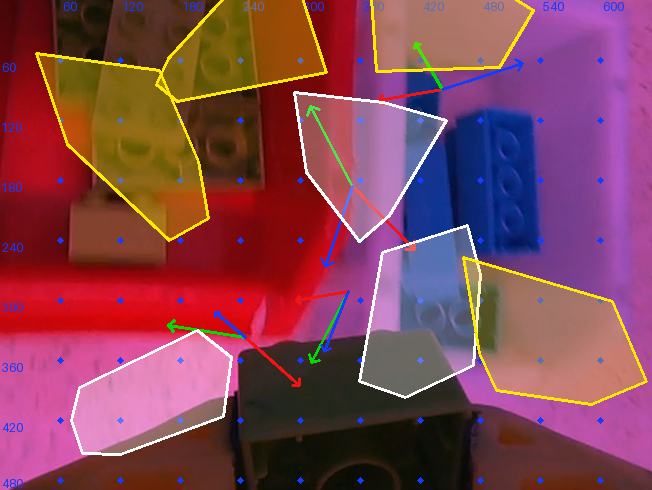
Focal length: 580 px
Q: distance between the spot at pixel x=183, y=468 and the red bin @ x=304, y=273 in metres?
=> 0.130
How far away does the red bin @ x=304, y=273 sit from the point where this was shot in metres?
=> 0.200
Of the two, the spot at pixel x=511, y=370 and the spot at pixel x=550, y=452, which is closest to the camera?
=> spot at pixel x=550, y=452
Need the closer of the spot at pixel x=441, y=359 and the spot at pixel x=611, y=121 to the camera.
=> spot at pixel x=441, y=359
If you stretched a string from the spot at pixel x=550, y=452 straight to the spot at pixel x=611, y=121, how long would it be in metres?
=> 0.206
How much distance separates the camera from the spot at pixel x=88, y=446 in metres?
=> 0.227
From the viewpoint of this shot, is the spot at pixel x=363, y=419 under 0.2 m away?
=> yes
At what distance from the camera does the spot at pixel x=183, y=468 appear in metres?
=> 0.071
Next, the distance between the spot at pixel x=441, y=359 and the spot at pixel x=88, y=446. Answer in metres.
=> 0.185
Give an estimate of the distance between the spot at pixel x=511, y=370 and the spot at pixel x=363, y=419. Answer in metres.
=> 0.192
